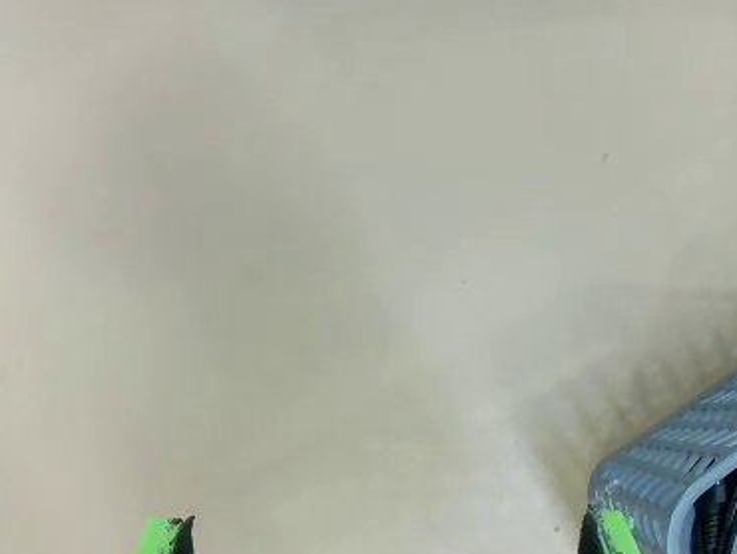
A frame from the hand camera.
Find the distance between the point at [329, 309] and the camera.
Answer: Maybe 344mm.
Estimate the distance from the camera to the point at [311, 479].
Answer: It's about 333mm away.
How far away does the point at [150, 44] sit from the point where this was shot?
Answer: Approximately 362mm.
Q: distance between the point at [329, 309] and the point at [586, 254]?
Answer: They're about 130mm apart.
